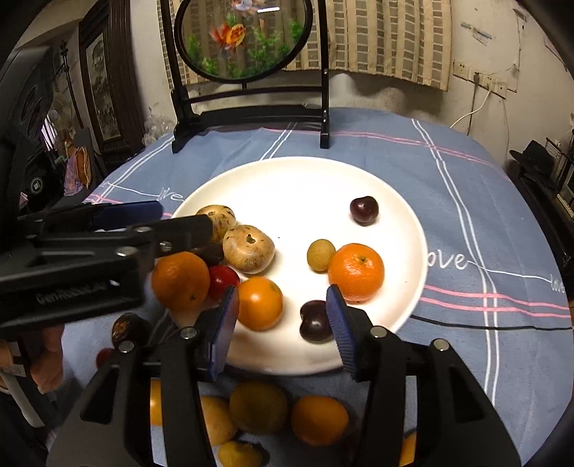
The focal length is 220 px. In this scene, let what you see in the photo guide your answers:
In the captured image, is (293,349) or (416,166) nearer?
(293,349)

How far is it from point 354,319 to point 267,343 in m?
0.090

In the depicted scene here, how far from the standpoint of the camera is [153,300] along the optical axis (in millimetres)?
189

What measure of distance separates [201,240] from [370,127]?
448 millimetres

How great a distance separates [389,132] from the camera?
0.397 metres

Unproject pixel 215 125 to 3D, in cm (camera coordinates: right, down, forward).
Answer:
(-16.5, -25.9, 46.4)

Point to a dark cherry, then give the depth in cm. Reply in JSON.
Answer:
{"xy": [315, 322], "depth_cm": 13.9}

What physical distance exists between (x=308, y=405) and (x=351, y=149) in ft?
1.245

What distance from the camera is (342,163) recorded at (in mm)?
266

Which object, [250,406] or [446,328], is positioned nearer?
[250,406]

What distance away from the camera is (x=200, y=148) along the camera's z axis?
1.359 feet

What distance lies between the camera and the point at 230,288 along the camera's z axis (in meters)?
0.112

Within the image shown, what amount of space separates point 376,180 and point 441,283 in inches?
5.41

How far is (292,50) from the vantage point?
0.315m

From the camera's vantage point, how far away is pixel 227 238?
0.605 ft

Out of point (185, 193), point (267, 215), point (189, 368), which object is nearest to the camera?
point (189, 368)

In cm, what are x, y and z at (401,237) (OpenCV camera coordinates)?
(11.7, 0.3, 19.7)

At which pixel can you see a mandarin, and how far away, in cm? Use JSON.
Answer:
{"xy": [356, 271], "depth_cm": 15.1}

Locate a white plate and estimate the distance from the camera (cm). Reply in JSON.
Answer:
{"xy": [287, 187], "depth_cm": 27.8}

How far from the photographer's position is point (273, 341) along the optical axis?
15.3 centimetres

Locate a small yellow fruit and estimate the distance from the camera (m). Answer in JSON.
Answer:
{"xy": [320, 255], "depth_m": 0.183}
